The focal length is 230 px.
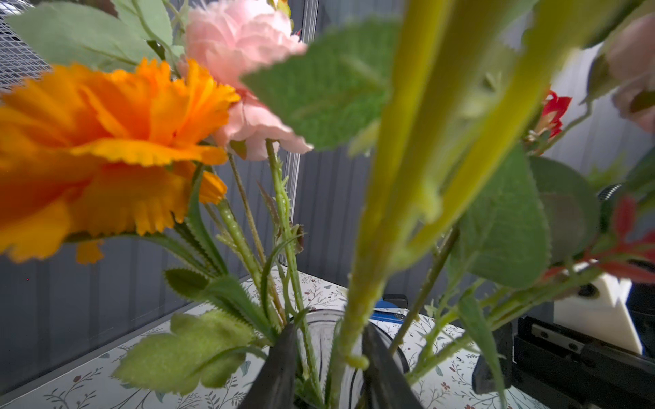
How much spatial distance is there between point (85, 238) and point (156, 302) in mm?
560

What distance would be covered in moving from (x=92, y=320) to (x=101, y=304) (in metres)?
0.03

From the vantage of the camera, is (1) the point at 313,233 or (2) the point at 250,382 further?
(1) the point at 313,233

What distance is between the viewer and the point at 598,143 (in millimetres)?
530

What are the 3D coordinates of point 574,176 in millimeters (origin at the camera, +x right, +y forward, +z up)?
(85, 79, 9)

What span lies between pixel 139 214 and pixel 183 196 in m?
0.01

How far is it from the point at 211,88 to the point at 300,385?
0.14 m

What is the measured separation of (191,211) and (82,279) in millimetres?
476

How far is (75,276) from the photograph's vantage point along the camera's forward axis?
36.6 cm

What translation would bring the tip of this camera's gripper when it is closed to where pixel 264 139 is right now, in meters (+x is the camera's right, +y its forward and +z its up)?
(-0.030, 0.015, 0.080)

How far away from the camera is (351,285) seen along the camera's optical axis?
0.229ft

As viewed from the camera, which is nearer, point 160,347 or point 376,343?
point 376,343

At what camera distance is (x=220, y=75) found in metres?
0.10

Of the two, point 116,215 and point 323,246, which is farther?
point 323,246

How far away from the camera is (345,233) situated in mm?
795

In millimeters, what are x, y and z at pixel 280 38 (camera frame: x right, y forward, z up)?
(-20, 98, 67)

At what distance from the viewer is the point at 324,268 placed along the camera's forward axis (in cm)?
83.6

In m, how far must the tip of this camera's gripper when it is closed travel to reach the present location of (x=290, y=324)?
0.02

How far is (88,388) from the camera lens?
1.063ft

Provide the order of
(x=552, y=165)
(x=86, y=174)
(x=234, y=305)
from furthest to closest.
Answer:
(x=234, y=305)
(x=552, y=165)
(x=86, y=174)

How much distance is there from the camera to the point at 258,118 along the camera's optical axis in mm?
100

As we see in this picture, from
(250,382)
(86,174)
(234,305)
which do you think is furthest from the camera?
(250,382)

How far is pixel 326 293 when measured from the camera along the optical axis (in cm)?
67.6

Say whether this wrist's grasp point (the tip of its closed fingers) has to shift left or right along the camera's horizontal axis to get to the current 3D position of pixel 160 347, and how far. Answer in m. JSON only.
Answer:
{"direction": "left", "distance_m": 0.076}

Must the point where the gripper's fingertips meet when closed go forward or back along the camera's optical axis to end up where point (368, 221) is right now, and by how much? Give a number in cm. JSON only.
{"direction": "back", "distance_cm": 3.5}

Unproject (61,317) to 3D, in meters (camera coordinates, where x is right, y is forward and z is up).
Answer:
(-0.420, 0.360, -0.167)

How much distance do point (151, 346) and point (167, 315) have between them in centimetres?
50.8
